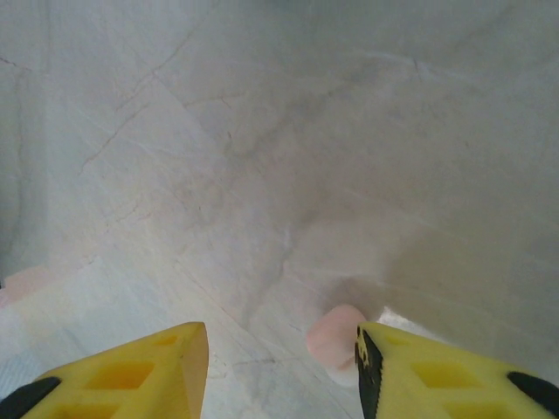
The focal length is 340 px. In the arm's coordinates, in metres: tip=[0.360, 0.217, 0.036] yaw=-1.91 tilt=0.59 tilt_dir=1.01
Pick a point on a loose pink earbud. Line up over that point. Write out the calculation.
Loose pink earbud: at (336, 340)
Where the gripper would land: (320, 297)
Gap right in the picture ≈ 0.010 m
Gap up in the picture ≈ -0.007 m
Picture right, in the arm's axes = (cos(yaw), sin(yaw)) = (cos(-1.91), sin(-1.91)) = (-0.333, -0.943)
Picture up, in the arm's axes = (-sin(yaw), cos(yaw)) = (0.943, -0.333)
Move = gap right * picture right + gap up * picture up = 0.010 * (-0.333, -0.943) + (-0.007) * (0.943, -0.333) = (-0.010, -0.007) m
Target = tip + move = (0.360, 0.217) + (-0.010, -0.007) = (0.350, 0.210) m
Distance to move = sqrt((-0.010)^2 + (-0.007)^2) = 0.012 m
Lined up before moving (within 0.02 m)? 0.012 < 0.02, so yes
